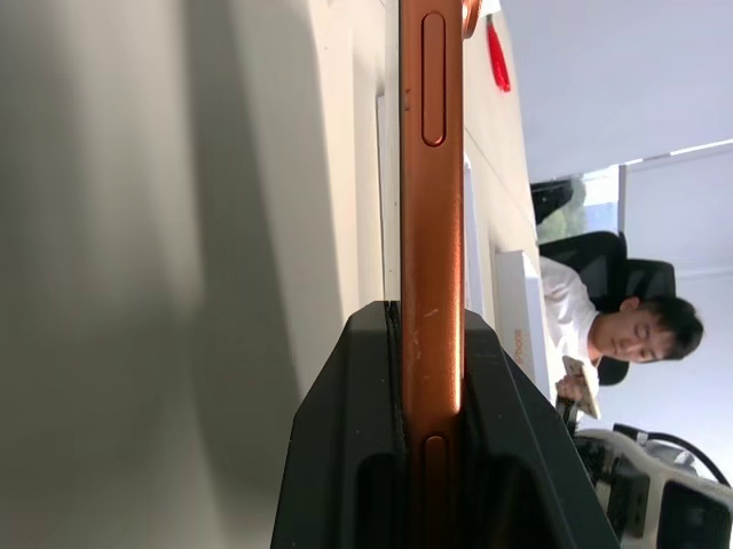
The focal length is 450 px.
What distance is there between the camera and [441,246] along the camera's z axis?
0.065m

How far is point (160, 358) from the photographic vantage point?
0.093 metres

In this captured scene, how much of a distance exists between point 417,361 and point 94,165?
0.236ft

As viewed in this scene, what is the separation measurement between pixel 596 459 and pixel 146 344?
266 mm

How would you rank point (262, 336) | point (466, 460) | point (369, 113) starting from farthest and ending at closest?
point (369, 113), point (262, 336), point (466, 460)

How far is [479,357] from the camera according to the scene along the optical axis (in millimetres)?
73

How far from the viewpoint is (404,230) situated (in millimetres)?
66

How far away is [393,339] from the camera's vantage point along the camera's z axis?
0.254ft

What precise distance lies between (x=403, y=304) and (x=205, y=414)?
0.197 ft

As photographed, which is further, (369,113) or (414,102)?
(369,113)

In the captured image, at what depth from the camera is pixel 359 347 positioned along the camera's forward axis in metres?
0.075

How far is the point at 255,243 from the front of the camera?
125 millimetres

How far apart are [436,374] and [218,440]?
0.063m

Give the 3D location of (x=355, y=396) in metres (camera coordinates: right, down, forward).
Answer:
(-0.002, 0.017, 0.064)

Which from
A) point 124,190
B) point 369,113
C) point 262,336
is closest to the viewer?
point 124,190

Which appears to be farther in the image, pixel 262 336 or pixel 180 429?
pixel 262 336

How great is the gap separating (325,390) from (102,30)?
0.085 meters

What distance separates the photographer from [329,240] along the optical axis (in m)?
0.160

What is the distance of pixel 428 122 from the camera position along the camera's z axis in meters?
0.067

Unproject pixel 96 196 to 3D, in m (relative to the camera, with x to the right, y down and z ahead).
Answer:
(-0.052, -0.016, 0.086)

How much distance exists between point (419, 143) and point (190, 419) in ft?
0.243

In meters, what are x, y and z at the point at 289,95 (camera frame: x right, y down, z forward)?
(-0.026, -0.061, 0.149)
